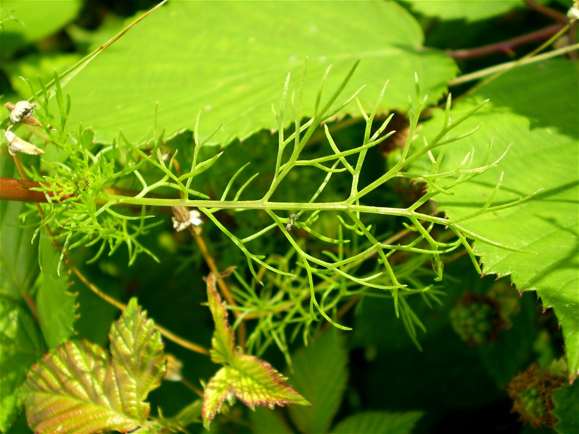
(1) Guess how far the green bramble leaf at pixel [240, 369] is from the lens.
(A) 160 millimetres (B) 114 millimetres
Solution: A
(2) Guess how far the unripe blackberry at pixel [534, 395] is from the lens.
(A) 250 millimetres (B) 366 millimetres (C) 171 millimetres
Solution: C
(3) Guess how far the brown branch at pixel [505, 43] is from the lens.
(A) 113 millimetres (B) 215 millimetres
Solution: B
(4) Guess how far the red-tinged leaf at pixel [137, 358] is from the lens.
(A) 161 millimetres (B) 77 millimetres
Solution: A
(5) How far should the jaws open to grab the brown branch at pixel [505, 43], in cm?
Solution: 0.3 centimetres
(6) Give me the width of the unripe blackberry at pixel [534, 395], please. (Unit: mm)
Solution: 13 millimetres
